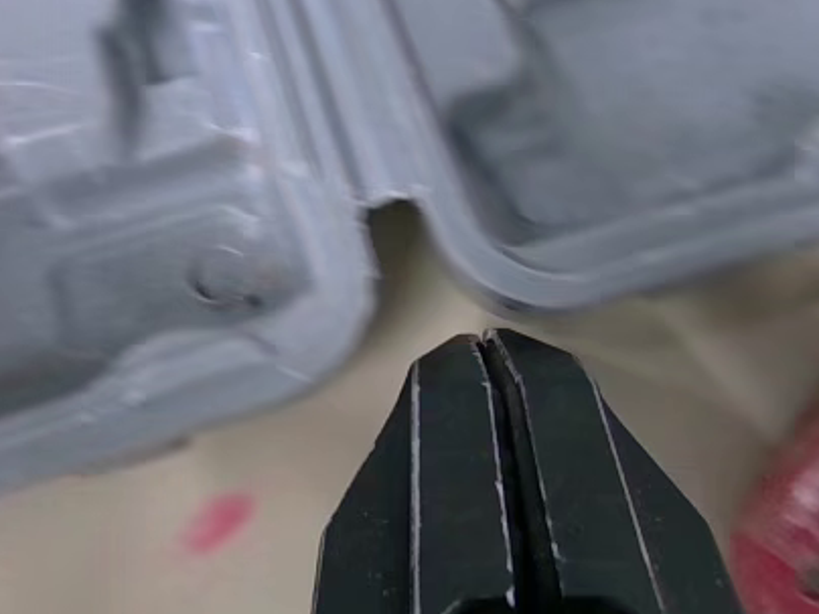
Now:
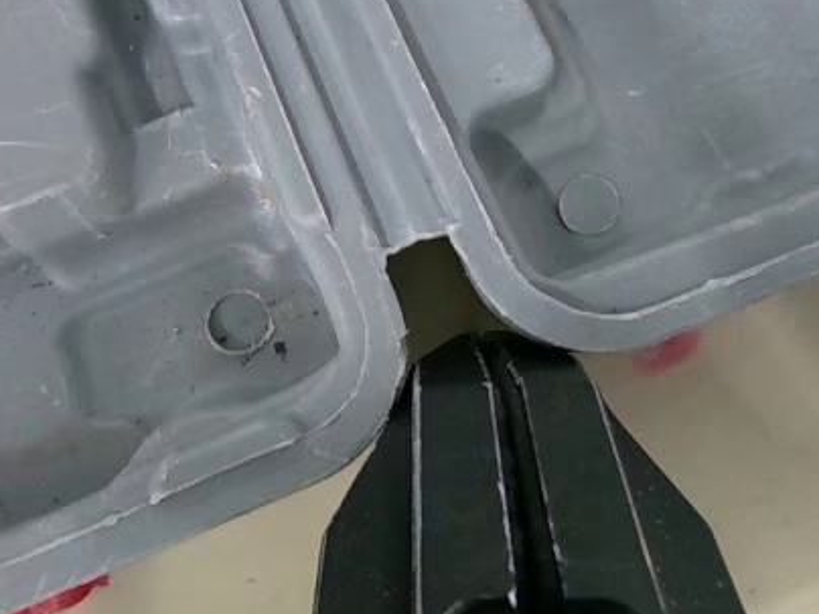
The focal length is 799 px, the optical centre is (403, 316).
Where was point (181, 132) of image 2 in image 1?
moved
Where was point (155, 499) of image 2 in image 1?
moved
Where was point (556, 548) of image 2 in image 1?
on the gripper
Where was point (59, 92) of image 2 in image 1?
moved
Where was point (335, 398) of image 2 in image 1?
moved
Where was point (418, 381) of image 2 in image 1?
on the gripper
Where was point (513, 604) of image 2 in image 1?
on the gripper
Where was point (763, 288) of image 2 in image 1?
moved
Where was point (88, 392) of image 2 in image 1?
moved
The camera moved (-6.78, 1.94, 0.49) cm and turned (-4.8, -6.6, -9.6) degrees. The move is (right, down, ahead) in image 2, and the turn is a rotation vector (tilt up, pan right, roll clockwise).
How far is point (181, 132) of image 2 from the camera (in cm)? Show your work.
Same point in image 1: it moved, so can't triangulate
Depth by eye: about 10.0 cm
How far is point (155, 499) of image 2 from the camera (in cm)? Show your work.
Same point in image 1: it moved, so can't triangulate
Depth by eye: about 8.0 cm
